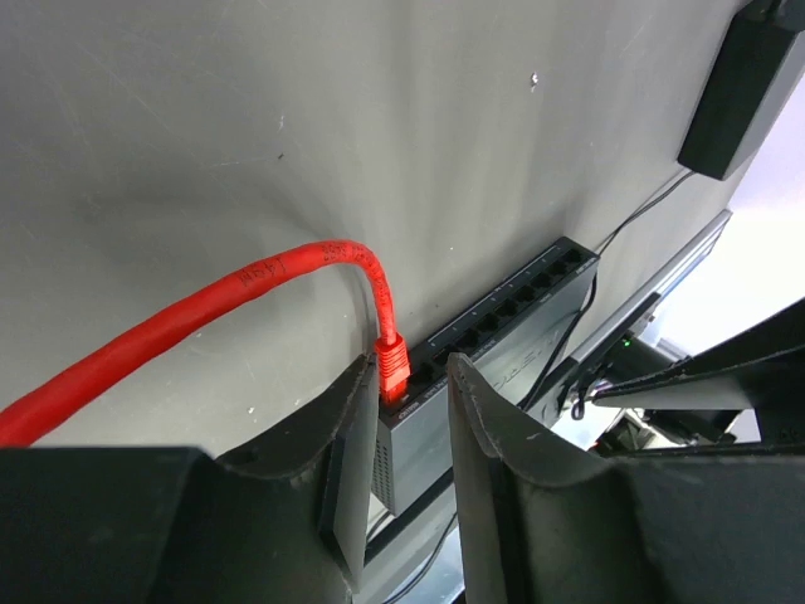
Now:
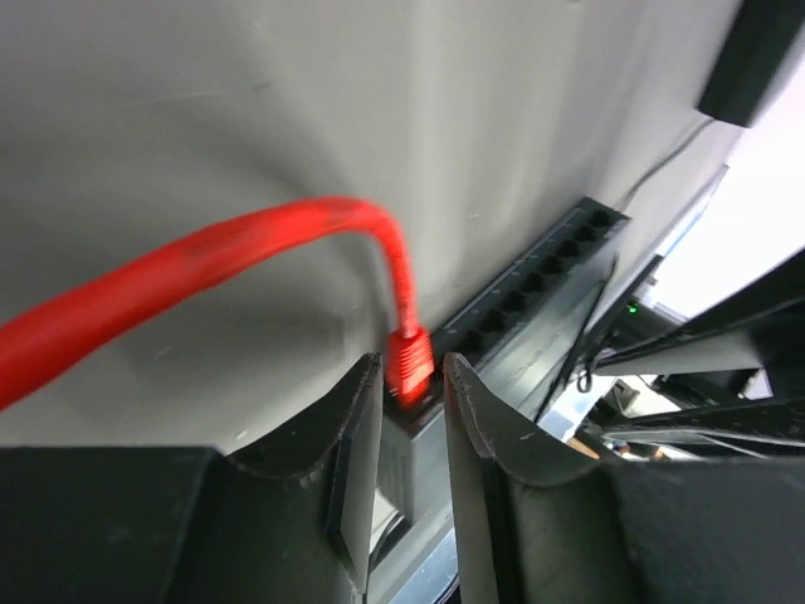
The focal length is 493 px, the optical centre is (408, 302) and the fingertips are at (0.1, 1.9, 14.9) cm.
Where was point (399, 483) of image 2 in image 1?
[383, 479]
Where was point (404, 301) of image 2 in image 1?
[385, 314]
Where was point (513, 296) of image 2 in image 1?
[489, 318]
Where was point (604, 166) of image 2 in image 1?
[580, 211]
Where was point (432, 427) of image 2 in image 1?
[407, 422]
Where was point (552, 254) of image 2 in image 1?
[527, 284]
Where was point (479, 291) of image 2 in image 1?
[460, 312]
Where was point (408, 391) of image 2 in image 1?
[389, 389]
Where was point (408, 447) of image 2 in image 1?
[388, 441]
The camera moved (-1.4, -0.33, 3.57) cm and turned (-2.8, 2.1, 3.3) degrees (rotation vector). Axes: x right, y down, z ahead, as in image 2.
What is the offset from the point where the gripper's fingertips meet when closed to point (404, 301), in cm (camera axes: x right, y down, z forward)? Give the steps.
Match in image 1: (385, 314)
Lens distortion: small
With the camera's turn undone = (385, 314) rotated by (2.8, -2.1, -3.3) degrees = (367, 292)
Disparity in x = 367 - 404 = -37 px
Pixels from centre = 367 - 408 = -41 px
Depth = (focal length * move right - pixels from centre * move ahead) / disparity = (493 * (-1.4) - (-41) * 3.57) / (-37) = (-690.2 - (-146.37)) / (-37) = -543.83 / (-37) = 14.7 cm
Right of the camera = (x - centre x) * depth / focal length = (404 - 408) * 14.7 / 493 = -0.1 cm
Down from the camera = (y - centre y) * depth / focal length = (301 - 302) * 14.7 / 493 = 0.0 cm
From the fingertips = (right, down, depth) - fingertips = (-0.1, 0.0, 14.7) - (0.1, 1.9, 14.9) = (-0.2, -1.9, -0.2) cm
Between the fingers? maybe
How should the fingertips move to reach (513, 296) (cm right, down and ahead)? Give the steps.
Match in image 1: (489, 318)
Lens distortion: small
With the camera's turn undone = (489, 318) rotated by (2.8, -2.1, -3.3) degrees = (471, 290)
Disparity in x = 471 - 513 = -42 px
Pixels from centre = 471 - 408 = 63 px
Depth = (focal length * move right - pixels from centre * move ahead) / disparity = (493 * (-1.4) - 63 * 3.57) / (-42) = (-690.2 - 224.91) / (-42) = -915.11 / (-42) = 21.8 cm
Right of the camera = (x - centre x) * depth / focal length = (513 - 408) * 21.8 / 493 = 4.6 cm
Down from the camera = (y - centre y) * depth / focal length = (296 - 302) * 21.8 / 493 = -0.3 cm
From the fingertips = (right, down, depth) - fingertips = (4.6, -0.3, 21.8) - (0.1, 1.9, 14.9) = (4.5, -2.2, 6.9) cm
Between the fingers? no
